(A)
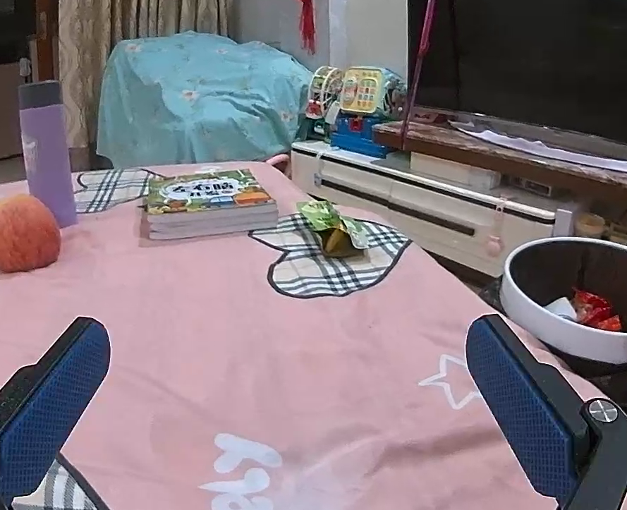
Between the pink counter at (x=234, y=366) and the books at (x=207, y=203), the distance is 0.279 meters.
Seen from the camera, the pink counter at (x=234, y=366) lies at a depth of 0.300 meters.
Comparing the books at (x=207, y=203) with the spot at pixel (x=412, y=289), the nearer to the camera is the spot at pixel (x=412, y=289).
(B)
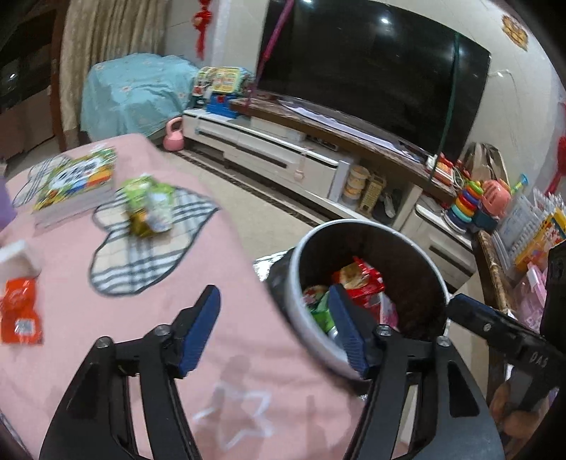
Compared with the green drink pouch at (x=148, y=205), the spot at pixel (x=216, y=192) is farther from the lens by 0.934 meters.
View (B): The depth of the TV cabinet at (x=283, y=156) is 1.062 meters.
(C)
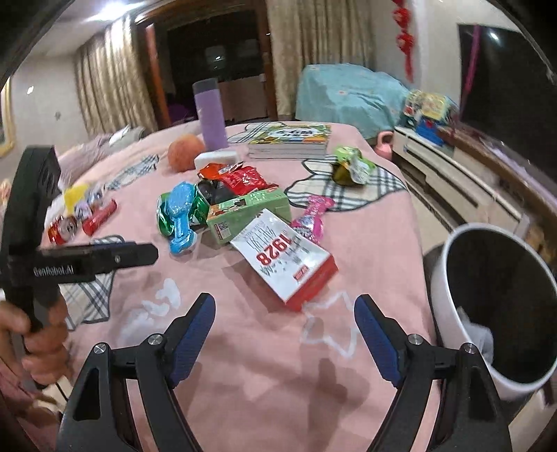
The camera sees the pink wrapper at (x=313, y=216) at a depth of 0.237 meters.
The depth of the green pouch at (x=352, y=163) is 0.288 meters.
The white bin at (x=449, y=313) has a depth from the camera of 0.114 meters.
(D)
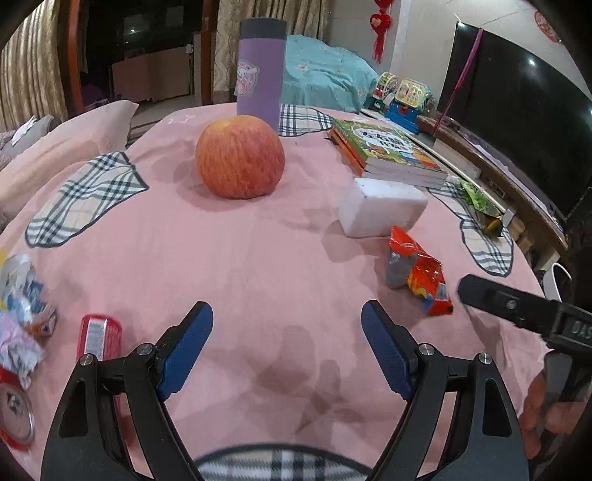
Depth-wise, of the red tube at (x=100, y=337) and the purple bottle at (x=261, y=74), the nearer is the red tube.
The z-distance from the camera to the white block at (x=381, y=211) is 0.184 meters.
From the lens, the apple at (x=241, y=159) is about 0.195 meters away.
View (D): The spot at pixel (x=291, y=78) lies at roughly 1.224 meters from the camera.
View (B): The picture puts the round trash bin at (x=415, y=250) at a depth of 0.251 meters.
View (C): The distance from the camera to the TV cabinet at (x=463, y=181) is 0.768 meters.
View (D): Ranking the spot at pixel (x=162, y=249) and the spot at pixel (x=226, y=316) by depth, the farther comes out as the spot at pixel (x=162, y=249).
